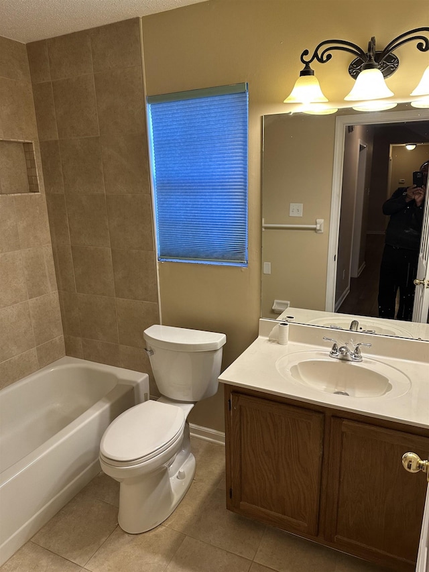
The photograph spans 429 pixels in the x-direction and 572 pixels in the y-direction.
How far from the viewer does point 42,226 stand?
2.60m

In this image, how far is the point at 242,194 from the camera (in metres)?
2.03

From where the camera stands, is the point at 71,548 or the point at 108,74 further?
the point at 108,74

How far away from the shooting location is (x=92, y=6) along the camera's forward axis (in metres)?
1.88

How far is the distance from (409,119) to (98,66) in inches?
65.2

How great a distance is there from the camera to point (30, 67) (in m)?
2.39

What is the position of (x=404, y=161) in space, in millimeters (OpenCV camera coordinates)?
(813, -533, 1680)

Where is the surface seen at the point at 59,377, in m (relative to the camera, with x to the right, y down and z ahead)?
(-1.05, 0.62, 2.66)

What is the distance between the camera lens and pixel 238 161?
2004 millimetres

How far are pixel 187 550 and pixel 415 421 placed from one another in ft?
3.85

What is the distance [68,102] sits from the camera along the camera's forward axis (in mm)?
2346

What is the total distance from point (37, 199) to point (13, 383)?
1182 millimetres

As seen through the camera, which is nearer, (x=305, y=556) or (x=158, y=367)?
(x=305, y=556)

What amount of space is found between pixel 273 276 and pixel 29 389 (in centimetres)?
170

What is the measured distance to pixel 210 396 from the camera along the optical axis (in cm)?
227

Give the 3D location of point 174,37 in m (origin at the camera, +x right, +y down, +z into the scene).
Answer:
(-0.20, -1.26, 1.99)

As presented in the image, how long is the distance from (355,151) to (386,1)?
565mm

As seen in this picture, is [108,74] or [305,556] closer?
[305,556]

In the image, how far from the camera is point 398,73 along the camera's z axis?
162 centimetres

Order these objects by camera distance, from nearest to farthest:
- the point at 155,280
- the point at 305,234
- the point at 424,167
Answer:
the point at 424,167 → the point at 305,234 → the point at 155,280

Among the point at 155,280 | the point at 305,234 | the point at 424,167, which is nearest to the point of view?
the point at 424,167

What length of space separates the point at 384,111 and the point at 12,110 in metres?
2.05

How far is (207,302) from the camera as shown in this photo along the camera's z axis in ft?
7.44
